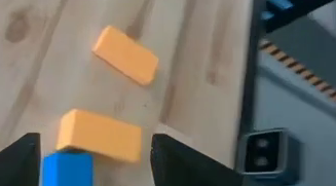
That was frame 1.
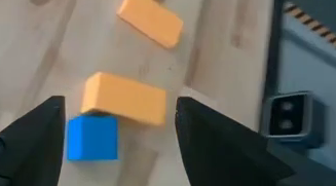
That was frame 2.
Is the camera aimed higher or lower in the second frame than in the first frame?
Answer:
Lower
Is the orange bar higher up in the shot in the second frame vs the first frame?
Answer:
Yes
